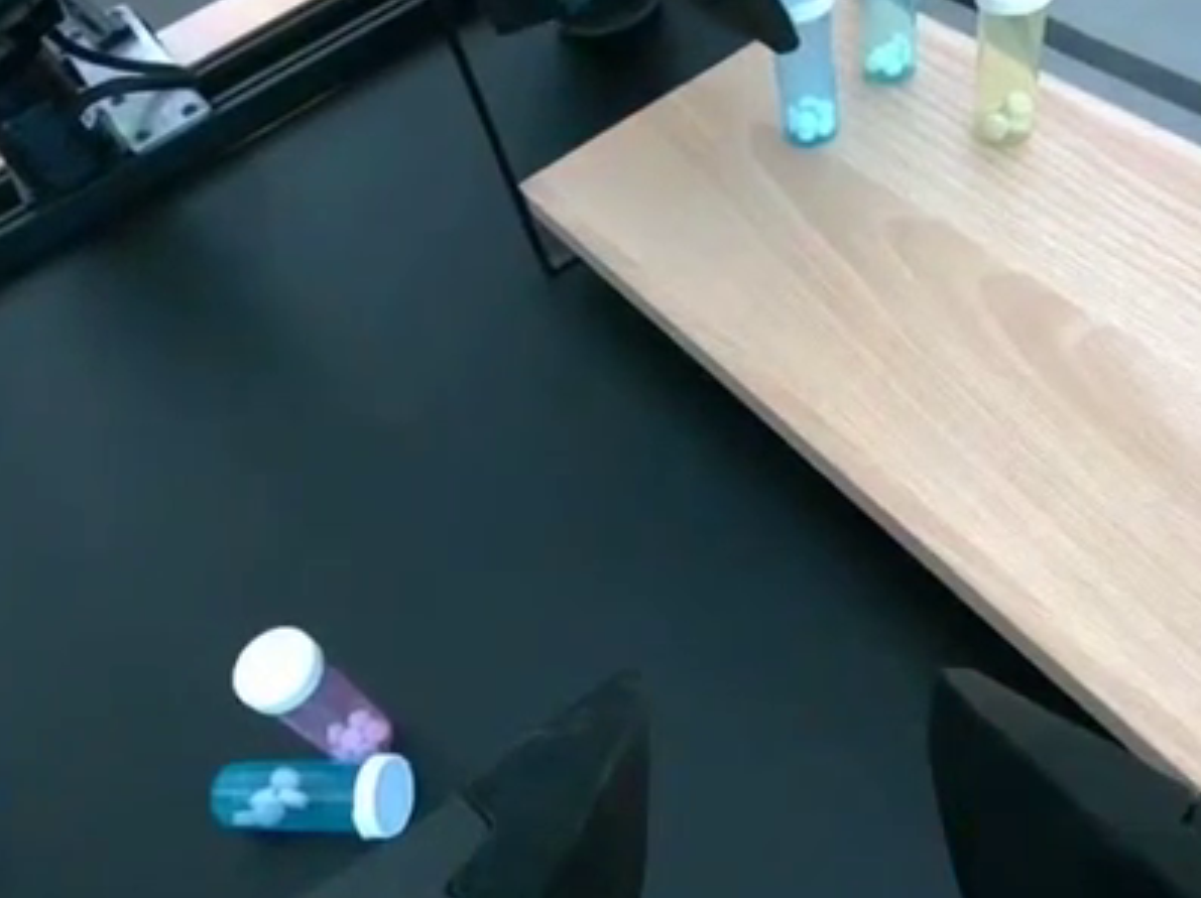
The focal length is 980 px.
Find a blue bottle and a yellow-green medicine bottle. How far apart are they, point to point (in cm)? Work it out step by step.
Blue bottle: pixel (282, 796), depth ≈ 31.8 cm
Yellow-green medicine bottle: pixel (1008, 71), depth ≈ 36.8 cm
Offset in the image plane ≈ 36.4 cm
Depth offset = 36.8 − 31.8 = 5.0 cm
Straight-line distance = √(offset in the image plane² + depth offset²) = √(36.4² + 5.0²) = 36.7 cm
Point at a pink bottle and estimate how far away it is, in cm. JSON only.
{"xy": [288, 687], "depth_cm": 29.0}
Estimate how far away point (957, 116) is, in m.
0.398
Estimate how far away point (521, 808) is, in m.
0.071
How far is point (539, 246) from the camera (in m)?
0.462
